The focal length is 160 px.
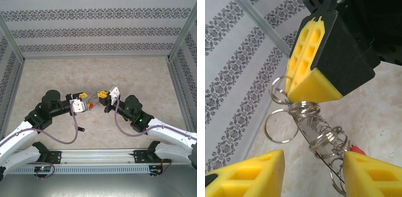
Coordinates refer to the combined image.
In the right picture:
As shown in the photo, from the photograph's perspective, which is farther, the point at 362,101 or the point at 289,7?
the point at 289,7

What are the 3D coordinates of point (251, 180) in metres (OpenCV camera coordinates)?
(-0.020, 0.031, 0.062)

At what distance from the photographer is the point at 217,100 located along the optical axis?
0.619 metres

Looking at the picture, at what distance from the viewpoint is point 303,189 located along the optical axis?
0.388 meters

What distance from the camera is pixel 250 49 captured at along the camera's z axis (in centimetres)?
76.5

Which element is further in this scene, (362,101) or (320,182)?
(362,101)

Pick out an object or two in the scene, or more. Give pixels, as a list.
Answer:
- keyring [321, 137]
- red tag [357, 150]

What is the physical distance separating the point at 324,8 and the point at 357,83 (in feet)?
0.193

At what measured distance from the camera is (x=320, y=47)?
0.102 meters

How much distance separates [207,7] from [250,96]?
1.254 ft

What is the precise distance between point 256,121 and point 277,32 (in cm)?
47.1

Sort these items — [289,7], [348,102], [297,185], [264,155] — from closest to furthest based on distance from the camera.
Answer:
[264,155]
[297,185]
[348,102]
[289,7]

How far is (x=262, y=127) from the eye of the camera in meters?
0.670

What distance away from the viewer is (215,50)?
64.4 cm

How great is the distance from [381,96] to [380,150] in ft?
0.459

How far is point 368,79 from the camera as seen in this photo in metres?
0.125

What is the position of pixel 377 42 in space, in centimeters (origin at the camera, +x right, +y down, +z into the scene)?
(5.6, -4.3, 11.9)

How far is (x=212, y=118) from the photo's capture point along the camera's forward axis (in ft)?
1.953
